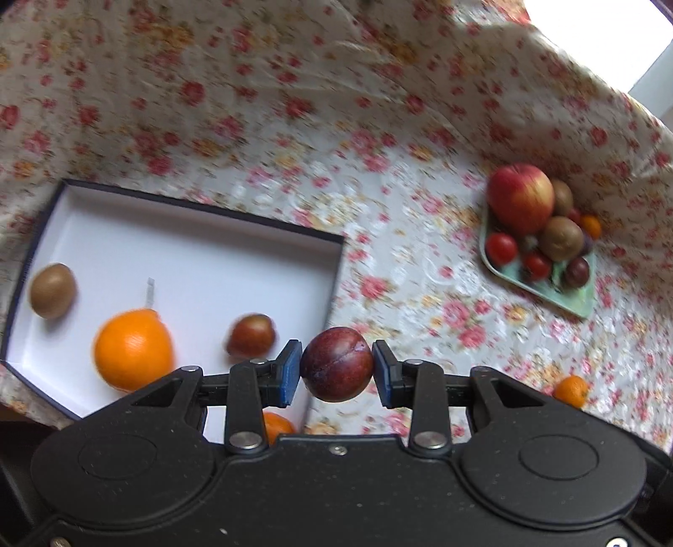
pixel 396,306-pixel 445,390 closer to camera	pixel 445,390
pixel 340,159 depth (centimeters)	32
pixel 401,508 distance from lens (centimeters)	4
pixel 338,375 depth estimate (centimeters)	12
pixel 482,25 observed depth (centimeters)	21
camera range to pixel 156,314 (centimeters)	21
